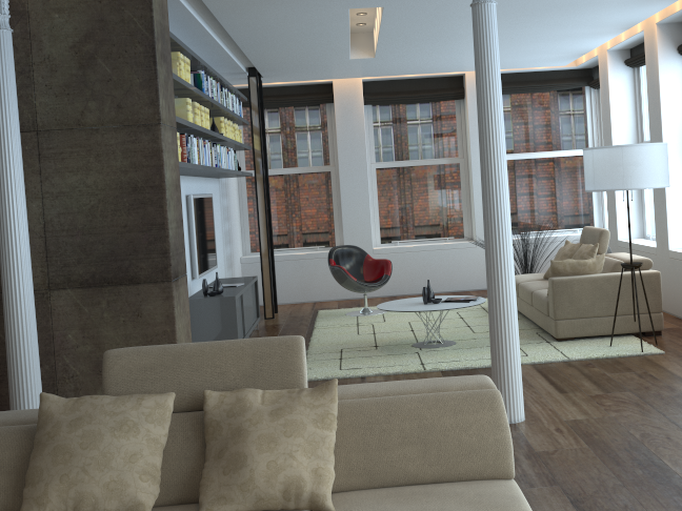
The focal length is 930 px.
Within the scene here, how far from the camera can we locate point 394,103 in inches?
508

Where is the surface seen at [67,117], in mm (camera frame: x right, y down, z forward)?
(-1716, -875, 5983)

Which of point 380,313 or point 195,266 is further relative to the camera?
point 380,313

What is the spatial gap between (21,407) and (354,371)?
2748mm

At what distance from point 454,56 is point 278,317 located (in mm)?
3821

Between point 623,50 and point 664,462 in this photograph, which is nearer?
point 664,462

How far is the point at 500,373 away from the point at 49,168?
10.2 ft

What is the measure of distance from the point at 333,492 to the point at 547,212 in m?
10.1

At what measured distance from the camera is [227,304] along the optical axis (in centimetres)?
867

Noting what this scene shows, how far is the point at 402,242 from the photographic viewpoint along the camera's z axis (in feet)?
43.1

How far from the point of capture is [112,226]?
6.03 m

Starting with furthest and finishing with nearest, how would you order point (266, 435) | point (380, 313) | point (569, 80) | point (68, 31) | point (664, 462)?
point (569, 80)
point (380, 313)
point (68, 31)
point (664, 462)
point (266, 435)

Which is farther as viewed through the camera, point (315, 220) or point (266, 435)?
point (315, 220)

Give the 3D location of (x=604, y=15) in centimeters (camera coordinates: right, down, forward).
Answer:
(248, -227, 856)

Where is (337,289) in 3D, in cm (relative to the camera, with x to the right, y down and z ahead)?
(-4, 47, 1286)

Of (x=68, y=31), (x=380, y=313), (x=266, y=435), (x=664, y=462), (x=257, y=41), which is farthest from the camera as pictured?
(x=380, y=313)

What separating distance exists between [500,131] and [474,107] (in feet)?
23.5

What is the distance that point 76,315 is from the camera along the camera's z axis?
6.07 metres

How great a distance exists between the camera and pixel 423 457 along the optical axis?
11.6ft

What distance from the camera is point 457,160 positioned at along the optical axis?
1303 centimetres

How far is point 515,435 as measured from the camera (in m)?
5.49

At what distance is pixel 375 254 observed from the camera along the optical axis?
505 inches

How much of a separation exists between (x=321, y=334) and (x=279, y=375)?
6.09 m
